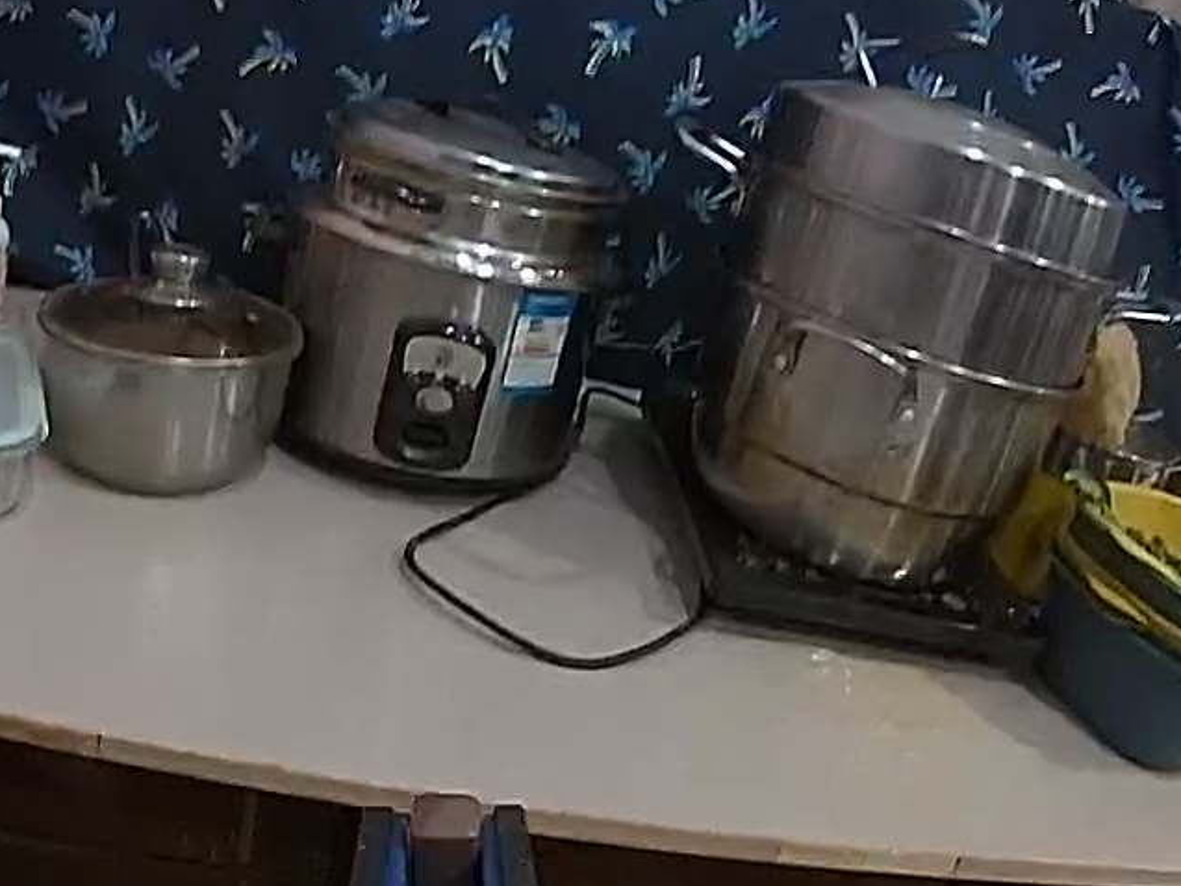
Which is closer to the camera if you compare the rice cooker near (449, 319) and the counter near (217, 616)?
the counter
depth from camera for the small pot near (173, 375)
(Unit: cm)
approx. 72.4 centimeters
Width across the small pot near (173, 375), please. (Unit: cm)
approx. 17.4 centimeters
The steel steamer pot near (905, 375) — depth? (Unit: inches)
approx. 26.6 inches
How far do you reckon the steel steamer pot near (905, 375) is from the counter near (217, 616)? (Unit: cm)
approx. 45.0 centimeters
